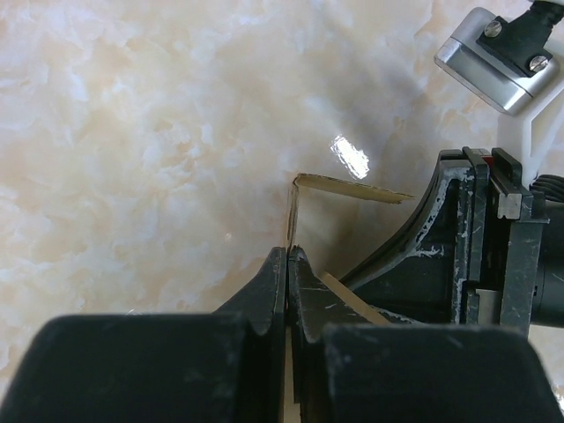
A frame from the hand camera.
**What's the depth of the spot at pixel (x=330, y=181) in this frame?**
21.8cm

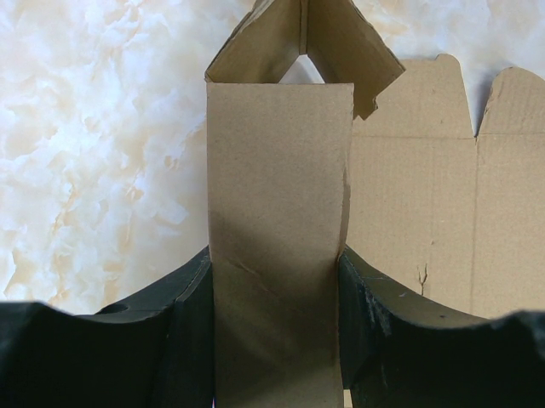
**What's the depth of the spot at pixel (x=458, y=194) in this frame?**
20.5cm

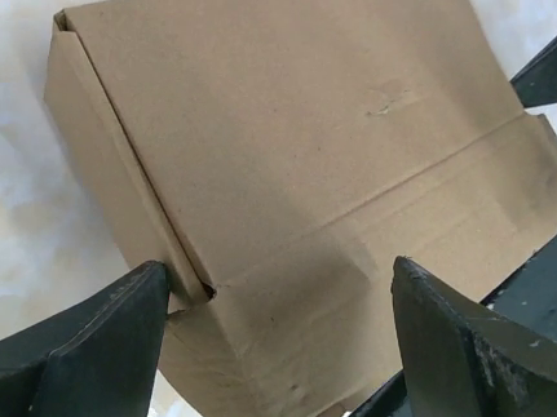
**What's the depth of the spot at pixel (x=58, y=171) in this frame?**
19.7cm

